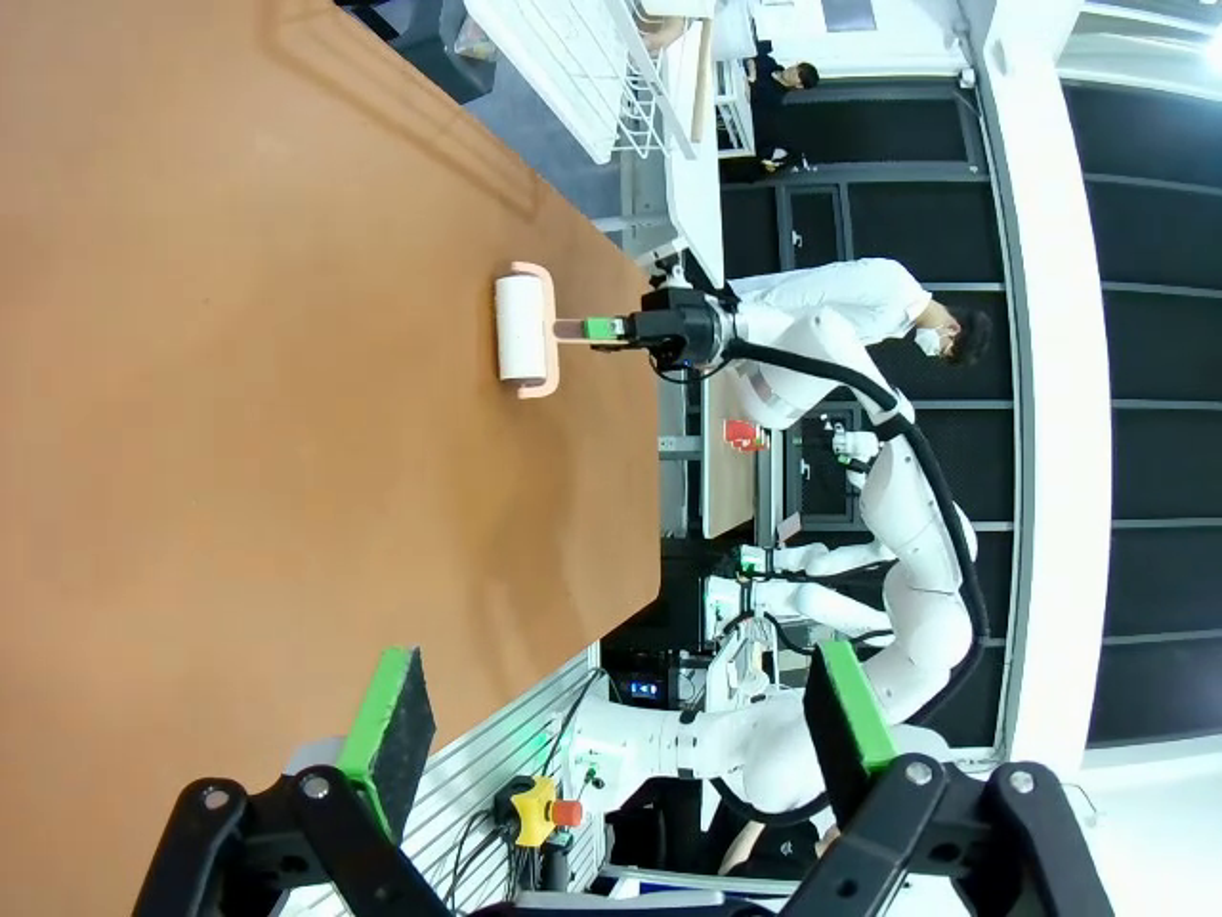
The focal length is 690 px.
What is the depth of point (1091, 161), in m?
3.387
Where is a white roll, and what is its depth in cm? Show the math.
Pixel: (520, 291)
Edges: (518, 275), (523, 380)
Size in pixels = √((523 - 518)² + (380 - 275)²) = 105 px
Physical size ≈ 10.2 cm
Distance = focal length · physical size / size in pixels = 690 · 10.2 / 105 = 67.0 cm
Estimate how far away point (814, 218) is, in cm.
421.5
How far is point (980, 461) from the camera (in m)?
3.867
